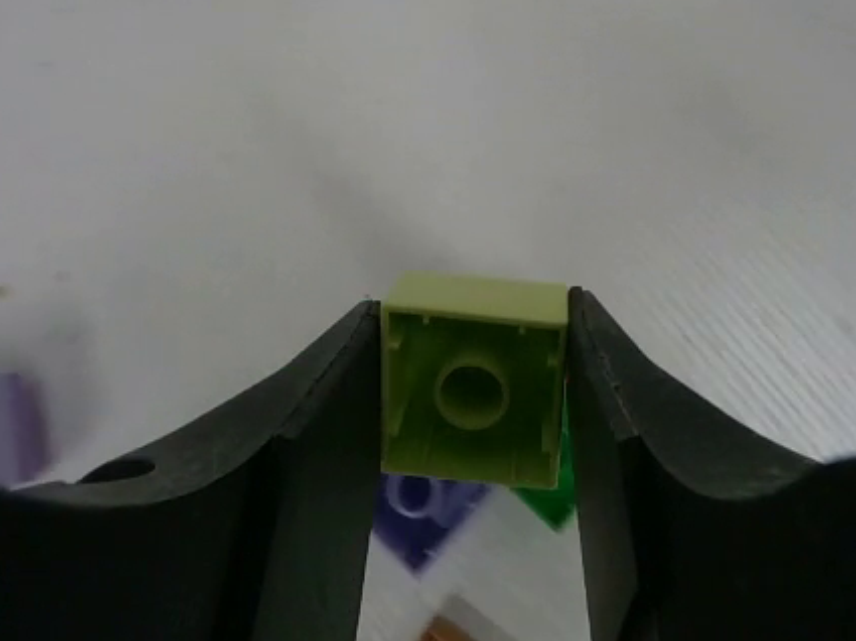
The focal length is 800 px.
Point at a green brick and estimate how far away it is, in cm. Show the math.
Pixel: (472, 345)
Edge pixels: (465, 479), (476, 280)
Span in the image = √((476 − 465)² + (479 − 280)²) = 199 px
Actual span ≈ 3.5 cm
Depth = focal length × actual span / span in the image = 800 × 3.5 / 199 = 14.1 cm
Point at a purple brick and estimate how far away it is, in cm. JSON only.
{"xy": [423, 513], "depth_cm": 20.8}
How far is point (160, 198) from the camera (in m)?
0.259
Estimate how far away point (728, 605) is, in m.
0.052
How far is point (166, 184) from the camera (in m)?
0.260
